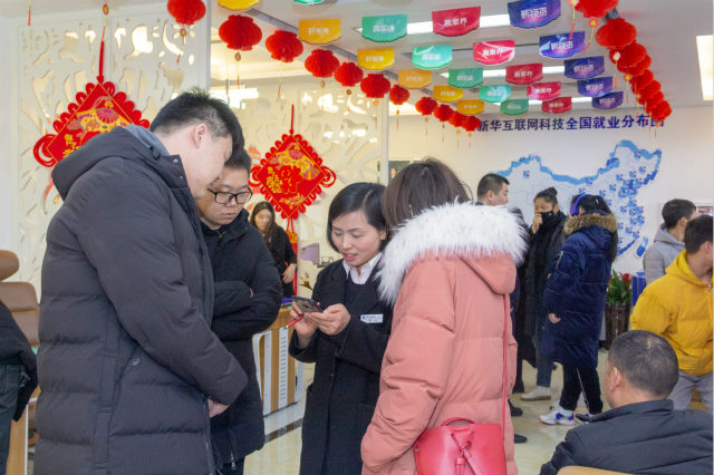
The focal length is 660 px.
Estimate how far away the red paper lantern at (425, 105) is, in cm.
921.9
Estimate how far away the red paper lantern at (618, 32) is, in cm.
528.5
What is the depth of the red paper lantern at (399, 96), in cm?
840.6
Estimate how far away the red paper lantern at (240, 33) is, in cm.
537.5
